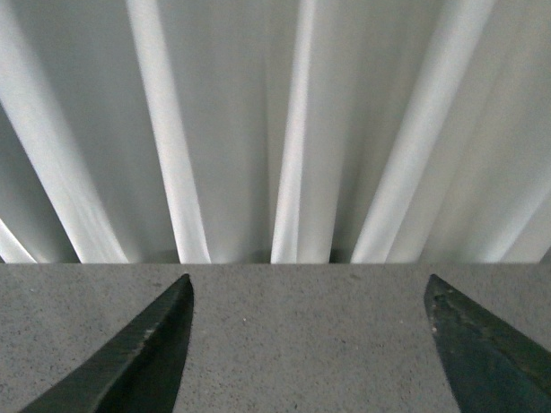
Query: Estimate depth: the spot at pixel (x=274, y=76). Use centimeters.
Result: Its depth is about 37.5 cm.
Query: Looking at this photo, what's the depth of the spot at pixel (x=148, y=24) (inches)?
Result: Estimated at 11.7 in.
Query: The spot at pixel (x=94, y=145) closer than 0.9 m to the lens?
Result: yes
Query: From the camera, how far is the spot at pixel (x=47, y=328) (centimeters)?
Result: Looks like 43.5 cm.
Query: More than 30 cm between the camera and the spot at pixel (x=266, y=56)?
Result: yes
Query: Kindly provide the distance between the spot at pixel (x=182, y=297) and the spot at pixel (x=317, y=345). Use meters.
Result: The distance is about 0.367 m.
